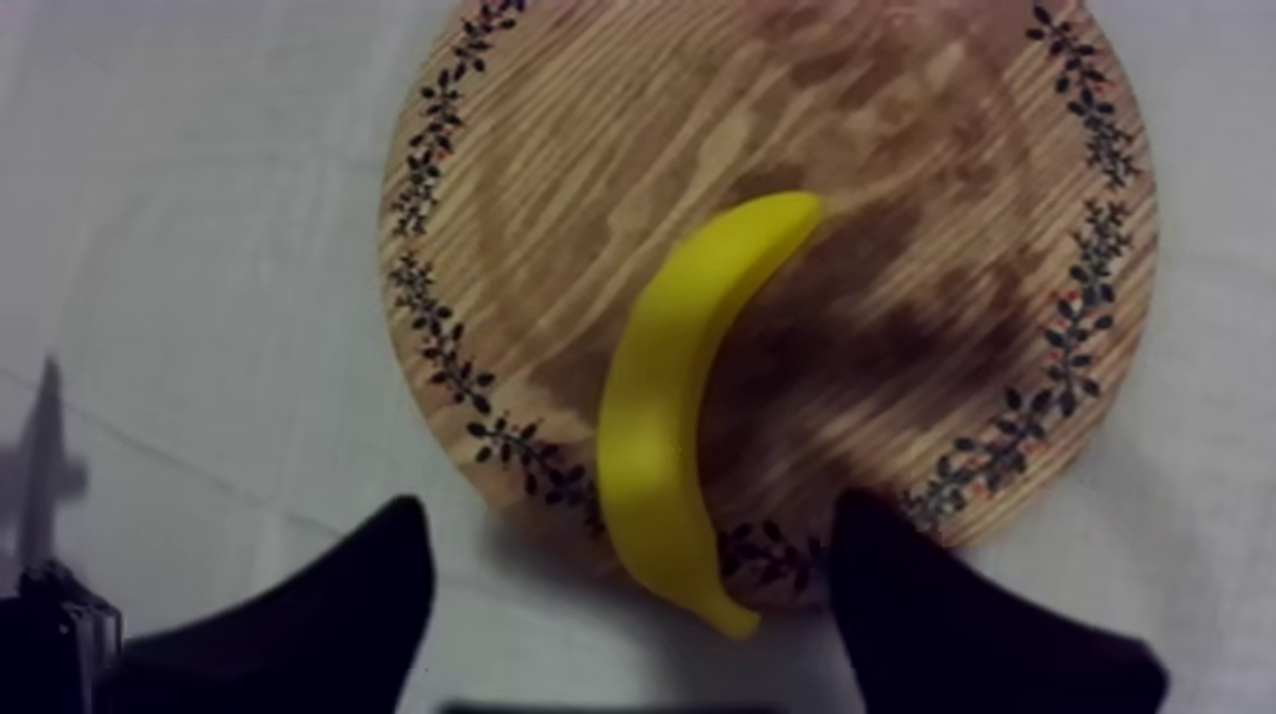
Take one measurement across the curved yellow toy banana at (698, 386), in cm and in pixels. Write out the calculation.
Real size ≈ 12.5 cm
Opposite edges: (666, 598), (726, 211)
Size in the image = √((726 − 666)² + (598 − 211)²) = 392 px
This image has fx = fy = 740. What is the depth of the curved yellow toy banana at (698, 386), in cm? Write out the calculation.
Depth = focal length × real size / size in the image = 740 × 12.5 / 392 = 23.6 cm
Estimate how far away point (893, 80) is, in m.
0.254
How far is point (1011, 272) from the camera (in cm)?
23.2
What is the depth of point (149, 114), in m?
0.374
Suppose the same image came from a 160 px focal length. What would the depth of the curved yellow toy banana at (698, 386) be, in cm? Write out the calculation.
Depth = focal length × real size / size in the image = 160 × 12.5 / 392 = 5.1 cm
